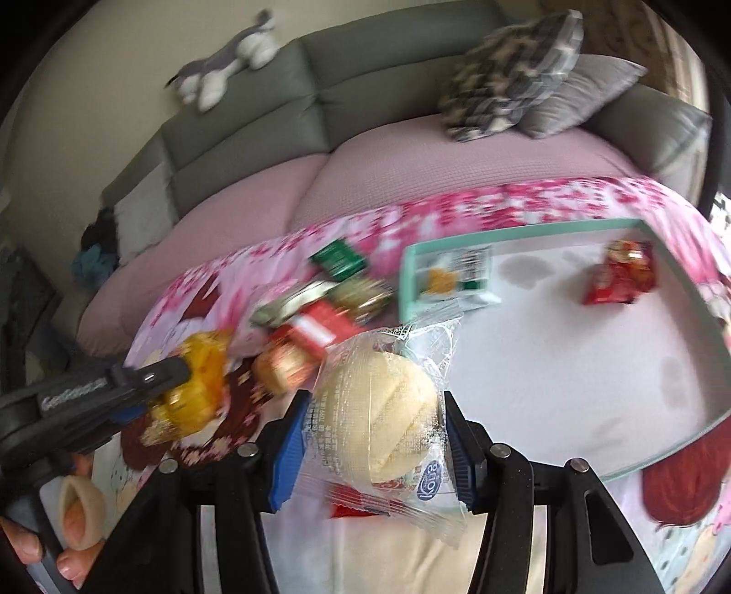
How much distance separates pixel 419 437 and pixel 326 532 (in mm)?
135

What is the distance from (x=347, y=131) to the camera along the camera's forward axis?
0.79 m

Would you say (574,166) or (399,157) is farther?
(399,157)

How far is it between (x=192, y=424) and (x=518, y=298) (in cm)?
27.5

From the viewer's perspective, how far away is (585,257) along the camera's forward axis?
22.3 centimetres

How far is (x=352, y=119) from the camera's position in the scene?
75.6 centimetres

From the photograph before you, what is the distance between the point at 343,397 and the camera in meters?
0.11

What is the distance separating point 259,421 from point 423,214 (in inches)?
12.30

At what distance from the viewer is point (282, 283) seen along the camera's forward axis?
1.053ft

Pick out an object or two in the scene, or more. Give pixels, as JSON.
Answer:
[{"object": "clear-wrapped bun", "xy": [379, 411]}]

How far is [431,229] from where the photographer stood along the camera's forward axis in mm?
322

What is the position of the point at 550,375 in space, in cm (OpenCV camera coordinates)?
(13.3, 3.9, 17.5)

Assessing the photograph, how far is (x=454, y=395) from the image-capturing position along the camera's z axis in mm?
194

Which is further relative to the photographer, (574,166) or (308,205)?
(308,205)

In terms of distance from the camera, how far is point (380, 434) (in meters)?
0.10

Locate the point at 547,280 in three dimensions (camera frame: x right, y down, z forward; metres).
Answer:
(0.166, -0.039, 0.225)

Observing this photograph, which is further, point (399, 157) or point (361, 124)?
point (361, 124)

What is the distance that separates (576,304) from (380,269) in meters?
0.21
